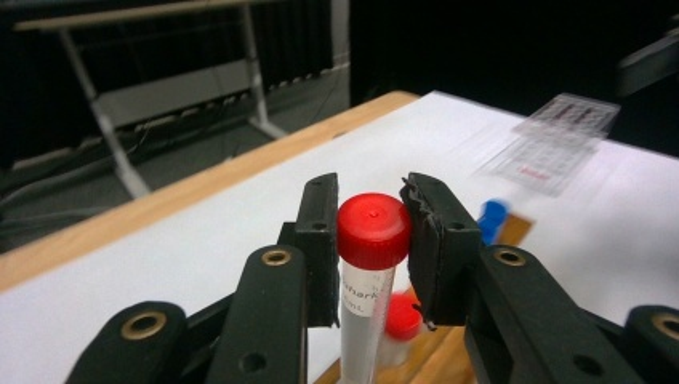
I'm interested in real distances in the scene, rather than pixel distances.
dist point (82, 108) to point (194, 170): 28.9 inches
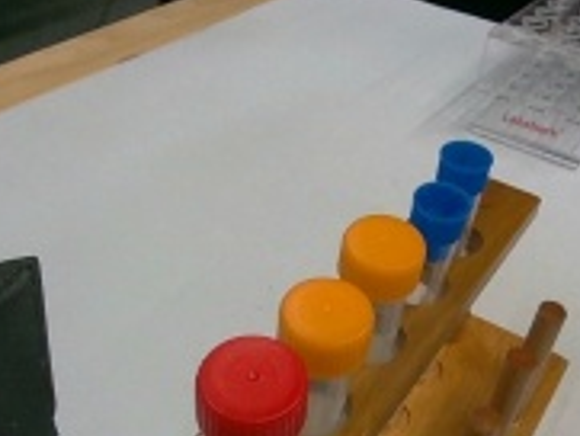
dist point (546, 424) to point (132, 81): 14.5 inches
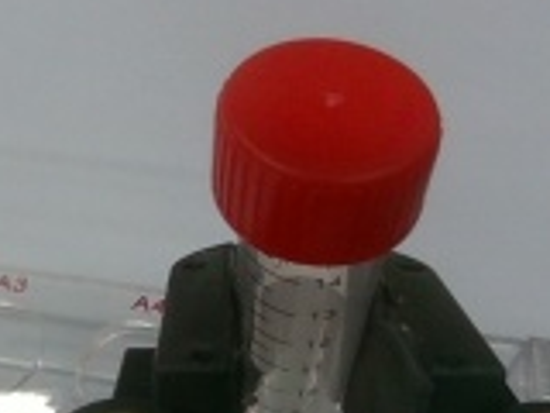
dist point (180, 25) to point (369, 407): 8.5 inches
